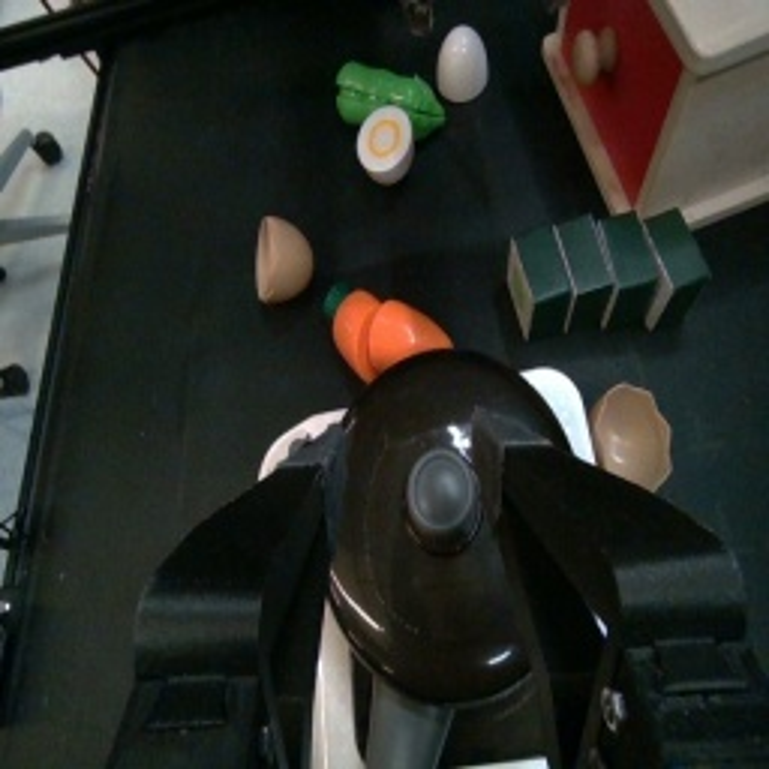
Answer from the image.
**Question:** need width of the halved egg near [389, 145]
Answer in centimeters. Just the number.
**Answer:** 3.9

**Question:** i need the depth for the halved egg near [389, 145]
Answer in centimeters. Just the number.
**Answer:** 32.6

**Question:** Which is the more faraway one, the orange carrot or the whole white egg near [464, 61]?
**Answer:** whole white egg

